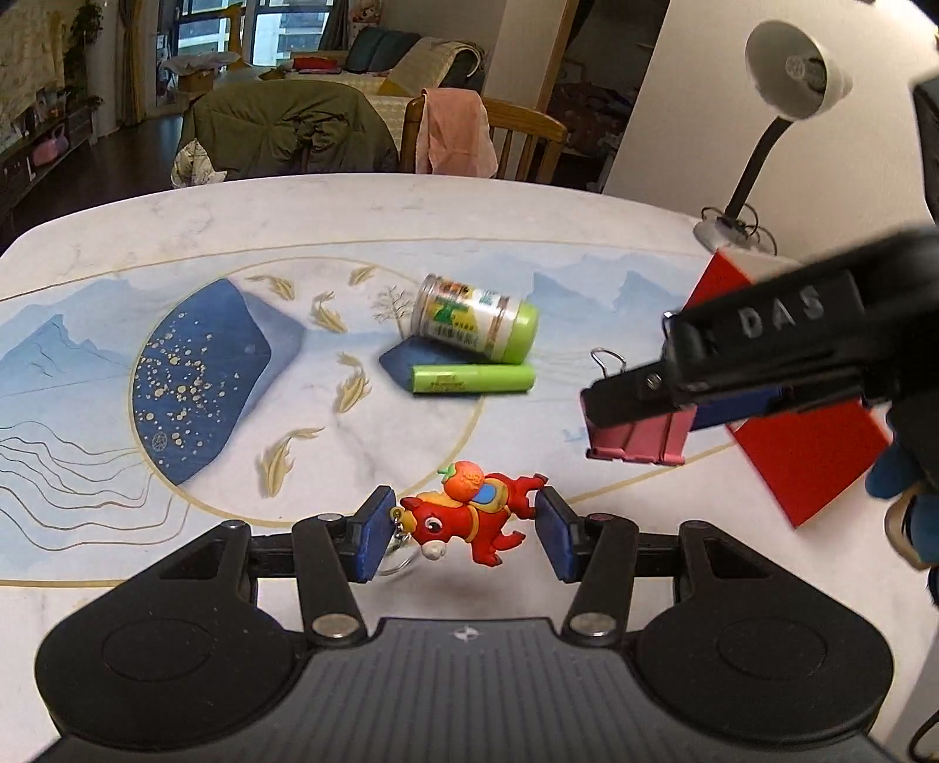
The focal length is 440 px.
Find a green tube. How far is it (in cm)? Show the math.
Position in the image: (472, 379)
Edge pixels: (410, 379), (535, 378)
Size in the image = sqrt((535 - 410)^2 + (379 - 378)^2) = 125 px
Actual size ≈ 8.3 cm
Distance from the camera = focal length * actual size / size in the image = 440 * 8.3 / 125 = 29.2 cm
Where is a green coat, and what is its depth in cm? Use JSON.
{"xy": [281, 130], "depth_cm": 91.7}
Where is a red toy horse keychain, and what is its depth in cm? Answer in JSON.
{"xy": [469, 517], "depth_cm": 13.6}
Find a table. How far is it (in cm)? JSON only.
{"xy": [411, 206], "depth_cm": 45.9}
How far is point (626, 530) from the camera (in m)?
0.093
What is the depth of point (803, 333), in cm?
6.9
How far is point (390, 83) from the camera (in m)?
1.975
